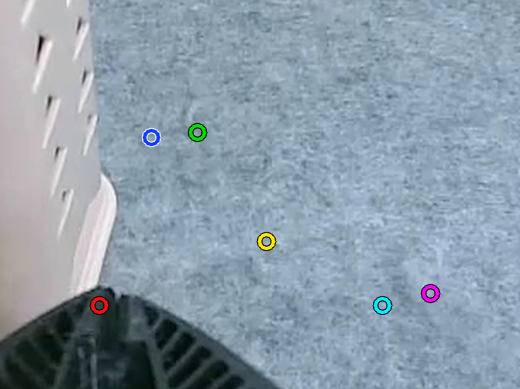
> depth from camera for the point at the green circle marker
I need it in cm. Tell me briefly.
26.5 cm from the camera.
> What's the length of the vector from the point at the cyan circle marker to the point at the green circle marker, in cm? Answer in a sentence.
I get 8.6 cm.
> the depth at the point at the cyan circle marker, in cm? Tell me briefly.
Maybe 22.7 cm.
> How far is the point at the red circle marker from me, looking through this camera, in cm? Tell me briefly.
Somewhere near 12.1 cm.
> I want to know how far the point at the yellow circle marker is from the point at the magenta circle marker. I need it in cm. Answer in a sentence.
That's roughly 4.9 cm.
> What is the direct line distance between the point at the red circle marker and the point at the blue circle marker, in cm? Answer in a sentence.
I'd say 14.6 cm.
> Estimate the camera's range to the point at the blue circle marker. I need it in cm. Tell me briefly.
Close to 26.2 cm.
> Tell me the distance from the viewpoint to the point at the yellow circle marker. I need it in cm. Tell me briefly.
Maybe 23.8 cm.
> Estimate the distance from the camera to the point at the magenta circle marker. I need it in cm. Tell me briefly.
Estimated at 23.1 cm.
